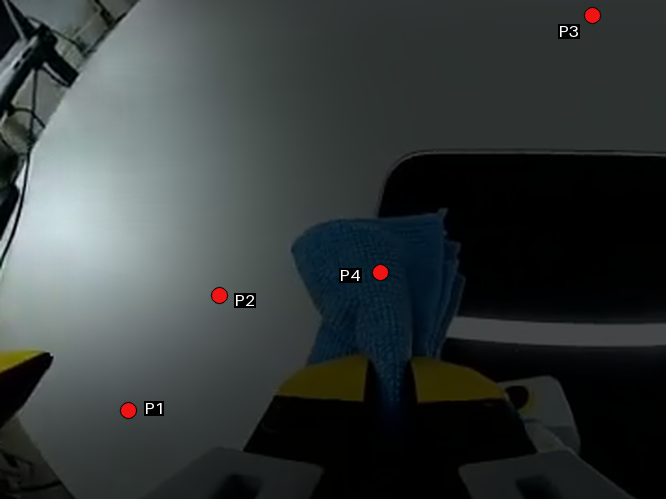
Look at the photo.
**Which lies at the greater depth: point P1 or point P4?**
Point P1

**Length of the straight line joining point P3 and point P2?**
0.273 metres

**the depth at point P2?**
0.197 metres

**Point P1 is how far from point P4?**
0.177 metres

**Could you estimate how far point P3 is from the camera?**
0.167 metres

